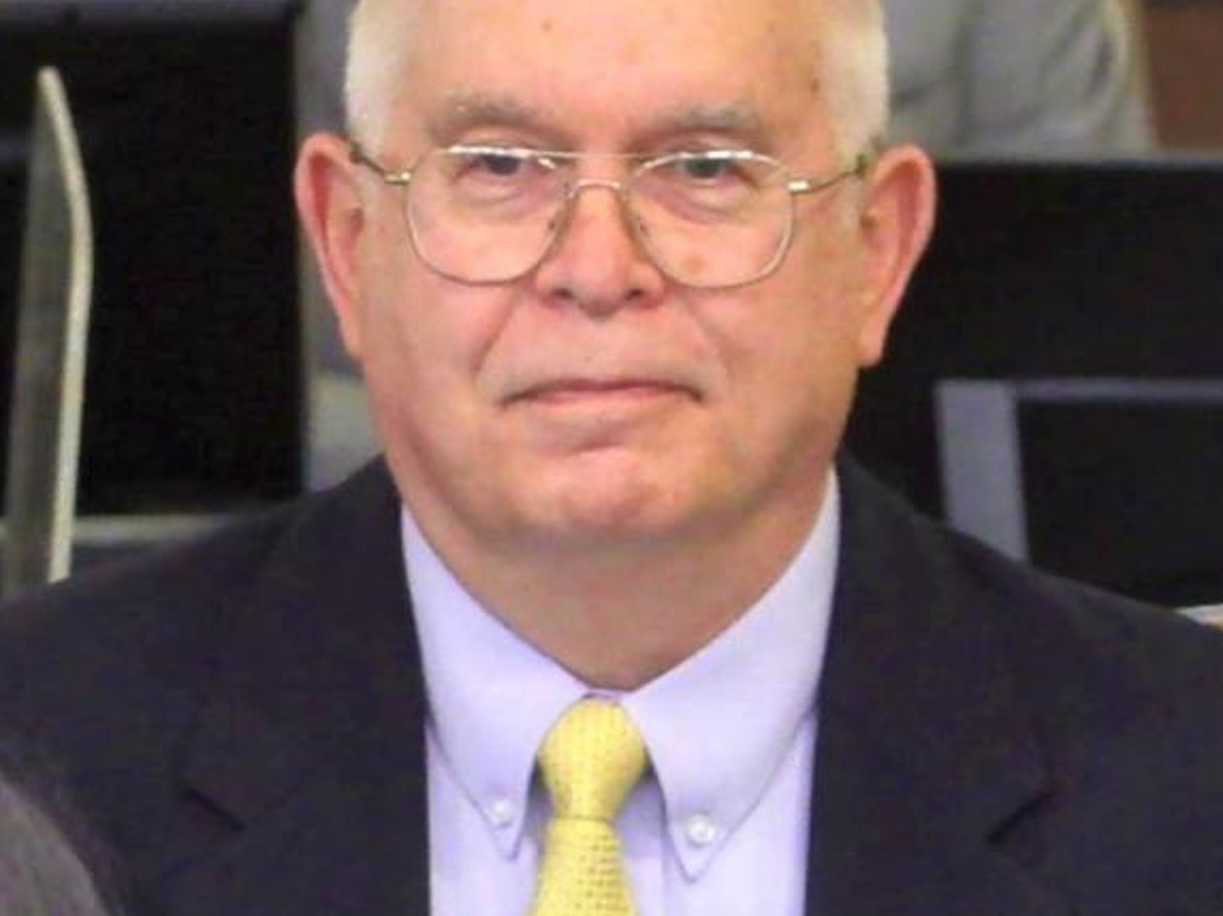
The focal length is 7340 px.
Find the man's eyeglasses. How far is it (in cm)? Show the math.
Position in the image: (652, 197)
Opposite edges: (355, 163), (859, 176)
Size in pixels = √((859 − 355)² + (176 − 163)²) = 504 px
Actual size ≈ 15.3 cm
Depth = focal length × actual size ÷ size in pixels = 7340 × 15.3 ÷ 504 = 222.8 cm
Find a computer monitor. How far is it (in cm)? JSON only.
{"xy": [1153, 361], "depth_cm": 293.4}
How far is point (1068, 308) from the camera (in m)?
2.926
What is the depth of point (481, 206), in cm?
223.5
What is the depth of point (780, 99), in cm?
223.7
